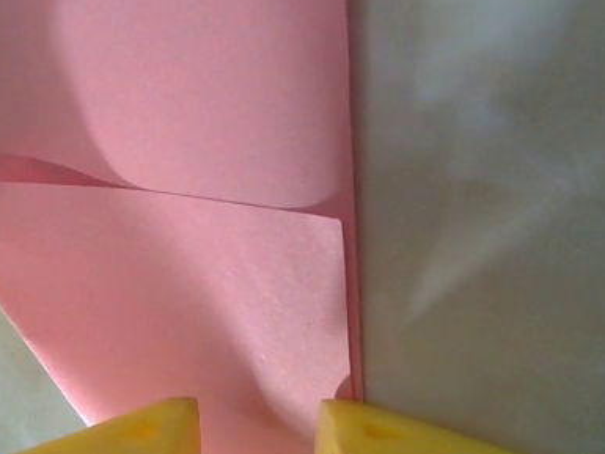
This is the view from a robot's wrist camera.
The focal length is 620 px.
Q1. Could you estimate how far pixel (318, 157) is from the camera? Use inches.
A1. 3.4

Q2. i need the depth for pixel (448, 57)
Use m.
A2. 0.075

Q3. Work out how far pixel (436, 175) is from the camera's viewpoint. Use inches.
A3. 3.1

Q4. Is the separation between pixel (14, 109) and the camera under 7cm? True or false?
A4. false

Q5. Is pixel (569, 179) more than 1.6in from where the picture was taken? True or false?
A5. true

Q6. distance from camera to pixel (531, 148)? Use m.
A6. 0.073

